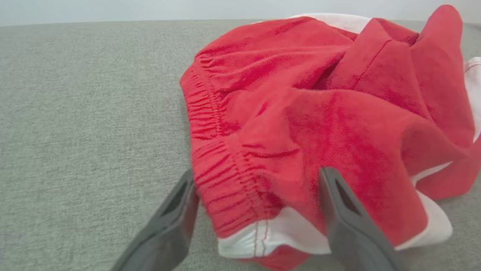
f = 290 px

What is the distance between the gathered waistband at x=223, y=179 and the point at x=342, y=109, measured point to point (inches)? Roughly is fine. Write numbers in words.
three inches
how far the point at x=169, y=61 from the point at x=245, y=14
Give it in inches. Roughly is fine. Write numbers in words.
fourteen inches
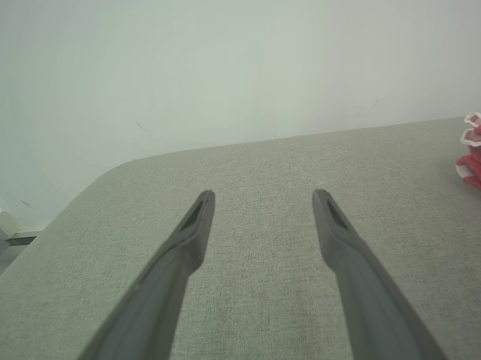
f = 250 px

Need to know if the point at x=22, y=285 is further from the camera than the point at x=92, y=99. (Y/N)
N
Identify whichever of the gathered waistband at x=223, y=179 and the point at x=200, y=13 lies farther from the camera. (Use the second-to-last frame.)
the point at x=200, y=13
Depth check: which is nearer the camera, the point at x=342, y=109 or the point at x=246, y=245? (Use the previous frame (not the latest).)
the point at x=246, y=245
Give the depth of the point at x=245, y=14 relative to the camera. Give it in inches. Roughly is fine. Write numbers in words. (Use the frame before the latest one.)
twenty-four inches
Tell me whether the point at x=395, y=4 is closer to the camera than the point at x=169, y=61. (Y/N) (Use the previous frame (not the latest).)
N
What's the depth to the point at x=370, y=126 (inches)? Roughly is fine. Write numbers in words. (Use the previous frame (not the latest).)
five inches
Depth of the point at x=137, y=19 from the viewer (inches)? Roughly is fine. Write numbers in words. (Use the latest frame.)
twenty-one inches
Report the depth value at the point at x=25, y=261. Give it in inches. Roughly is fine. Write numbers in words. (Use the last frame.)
twelve inches
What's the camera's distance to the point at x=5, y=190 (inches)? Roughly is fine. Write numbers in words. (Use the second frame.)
thirty-two inches
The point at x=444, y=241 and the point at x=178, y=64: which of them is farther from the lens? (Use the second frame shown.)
the point at x=178, y=64
